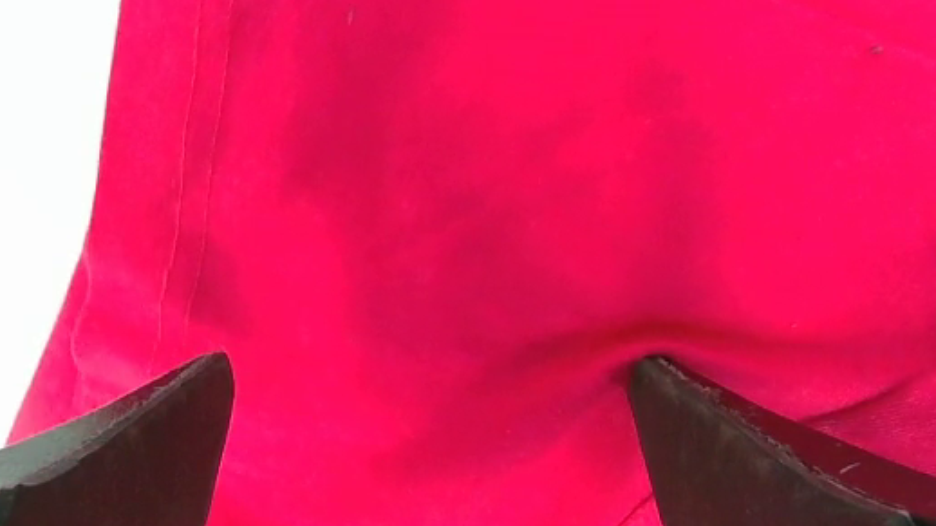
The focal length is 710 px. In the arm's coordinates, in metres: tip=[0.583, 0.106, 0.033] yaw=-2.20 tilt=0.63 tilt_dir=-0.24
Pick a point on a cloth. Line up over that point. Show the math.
Cloth: at (474, 131)
Where the gripper would land: (436, 352)
Gap right in the picture ~ 0.007 m
Gap up in the picture ~ 0.047 m
Picture right, in the arm's axes = (cos(yaw), sin(yaw)) = (cos(-2.20), sin(-2.20)) = (-0.589, -0.808)
Picture up, in the arm's axes = (-sin(yaw), cos(yaw)) = (0.808, -0.589)
Move = gap right * picture right + gap up * picture up = 0.007 * (-0.589, -0.808) + 0.047 * (0.808, -0.589) = (0.034, -0.033) m
Target = tip + move = (0.583, 0.106) + (0.034, -0.033) = (0.617, 0.073) m
Distance to move = sqrt(0.034**2 + (-0.033)**2) = 0.047 m
Lined up to begin with (within 0.02 m)? 0.047 >= 0.02, so no
